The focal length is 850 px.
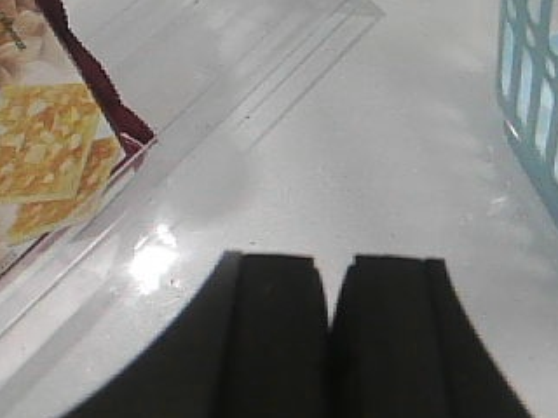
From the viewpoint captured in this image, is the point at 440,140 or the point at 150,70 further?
the point at 150,70

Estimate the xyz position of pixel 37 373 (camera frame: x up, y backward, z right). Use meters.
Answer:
(-0.072, -0.397, -0.106)

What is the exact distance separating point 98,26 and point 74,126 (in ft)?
0.45

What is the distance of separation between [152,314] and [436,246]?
138mm

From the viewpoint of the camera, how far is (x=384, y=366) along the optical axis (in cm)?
9.1

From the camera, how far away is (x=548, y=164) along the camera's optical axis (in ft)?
1.29

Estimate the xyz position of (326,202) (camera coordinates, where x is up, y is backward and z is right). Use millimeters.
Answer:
(3, -432, 24)

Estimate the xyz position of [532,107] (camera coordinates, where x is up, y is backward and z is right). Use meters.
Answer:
(0.047, -0.385, 0.117)

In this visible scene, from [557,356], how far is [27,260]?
24.2cm

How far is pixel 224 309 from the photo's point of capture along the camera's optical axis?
103 millimetres

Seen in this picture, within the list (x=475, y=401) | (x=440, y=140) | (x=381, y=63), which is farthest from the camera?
(x=381, y=63)

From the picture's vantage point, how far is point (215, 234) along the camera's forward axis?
0.43 m

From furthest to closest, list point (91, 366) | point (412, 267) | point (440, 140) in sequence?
1. point (440, 140)
2. point (91, 366)
3. point (412, 267)

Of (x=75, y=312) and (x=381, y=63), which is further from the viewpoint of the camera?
(x=381, y=63)

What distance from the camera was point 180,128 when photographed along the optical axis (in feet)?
1.52

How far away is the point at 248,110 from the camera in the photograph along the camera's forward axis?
18.41 inches

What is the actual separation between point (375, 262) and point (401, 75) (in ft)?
1.22

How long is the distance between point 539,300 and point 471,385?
32.4cm

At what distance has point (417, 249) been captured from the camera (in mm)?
414

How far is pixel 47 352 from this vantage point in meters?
0.40

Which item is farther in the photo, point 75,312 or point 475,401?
point 75,312

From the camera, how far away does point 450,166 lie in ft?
1.44

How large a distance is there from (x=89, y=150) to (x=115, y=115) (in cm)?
2.2
